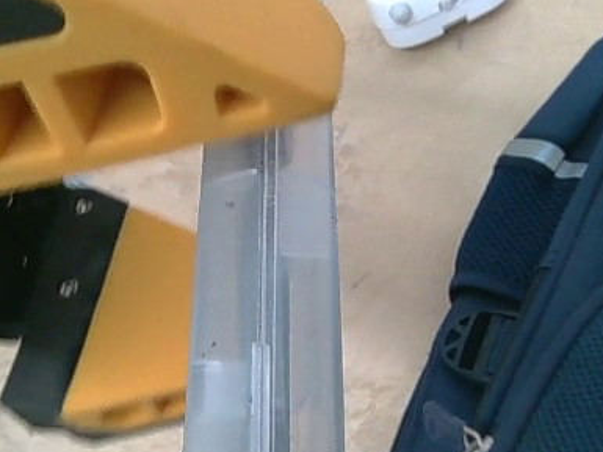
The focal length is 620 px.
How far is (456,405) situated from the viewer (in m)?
0.230

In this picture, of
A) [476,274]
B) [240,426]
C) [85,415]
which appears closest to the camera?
[240,426]

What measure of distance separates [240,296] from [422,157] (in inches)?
12.54

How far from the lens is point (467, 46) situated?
420 mm

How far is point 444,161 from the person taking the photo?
1.200 feet

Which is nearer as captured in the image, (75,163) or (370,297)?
(75,163)

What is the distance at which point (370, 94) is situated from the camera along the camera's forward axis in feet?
1.432

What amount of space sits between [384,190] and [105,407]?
0.266 m

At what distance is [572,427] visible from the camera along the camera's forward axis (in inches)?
6.34

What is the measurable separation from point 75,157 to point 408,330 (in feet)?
0.840

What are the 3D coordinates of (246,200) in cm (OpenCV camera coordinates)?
(-0.7, -0.3, 7.9)

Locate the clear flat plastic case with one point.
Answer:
(263, 291)

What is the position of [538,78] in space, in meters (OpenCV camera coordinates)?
(0.136, -0.084, 0.372)

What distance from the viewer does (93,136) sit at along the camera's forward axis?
0.227 feet

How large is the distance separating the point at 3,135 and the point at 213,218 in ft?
0.087

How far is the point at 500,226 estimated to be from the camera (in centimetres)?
27.1

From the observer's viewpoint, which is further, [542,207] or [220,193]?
[542,207]

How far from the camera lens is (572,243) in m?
0.223
